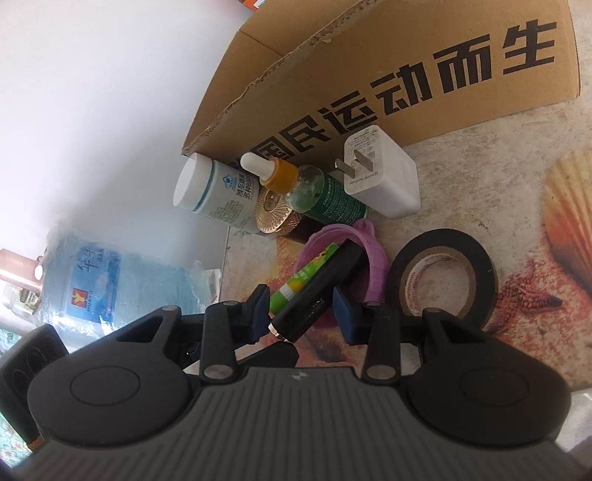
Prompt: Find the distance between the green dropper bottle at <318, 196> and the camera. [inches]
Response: 6.9

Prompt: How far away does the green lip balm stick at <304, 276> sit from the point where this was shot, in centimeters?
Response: 17.1

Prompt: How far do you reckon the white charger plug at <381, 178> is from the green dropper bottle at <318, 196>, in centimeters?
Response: 4.7

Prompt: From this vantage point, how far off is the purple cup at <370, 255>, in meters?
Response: 0.161

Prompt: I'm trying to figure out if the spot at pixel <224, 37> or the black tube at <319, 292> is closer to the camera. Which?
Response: black tube at <319, 292>

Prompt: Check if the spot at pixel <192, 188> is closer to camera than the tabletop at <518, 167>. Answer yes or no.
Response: no

